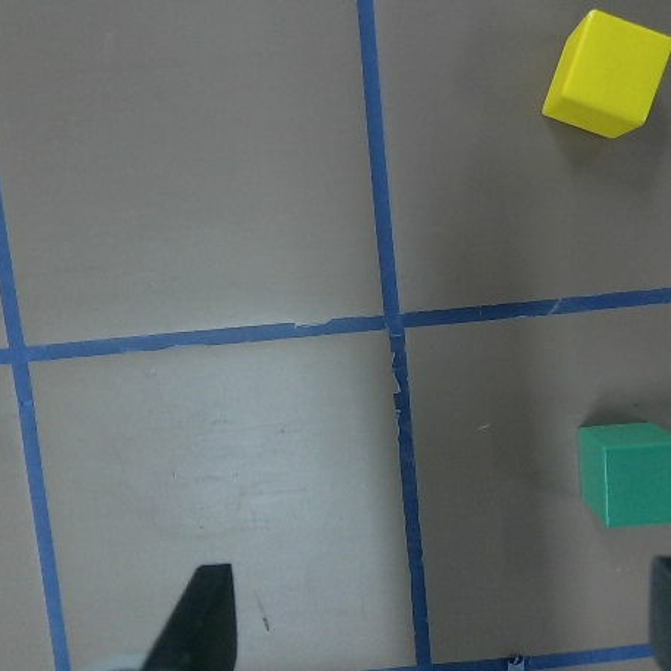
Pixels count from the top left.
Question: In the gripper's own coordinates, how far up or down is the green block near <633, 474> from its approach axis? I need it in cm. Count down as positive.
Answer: 5.2

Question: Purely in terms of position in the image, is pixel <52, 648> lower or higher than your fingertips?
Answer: lower

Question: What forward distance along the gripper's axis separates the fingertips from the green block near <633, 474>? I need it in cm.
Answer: 23.2

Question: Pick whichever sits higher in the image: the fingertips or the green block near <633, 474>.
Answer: the green block near <633, 474>

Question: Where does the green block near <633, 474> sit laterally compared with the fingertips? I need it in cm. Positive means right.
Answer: 13.0

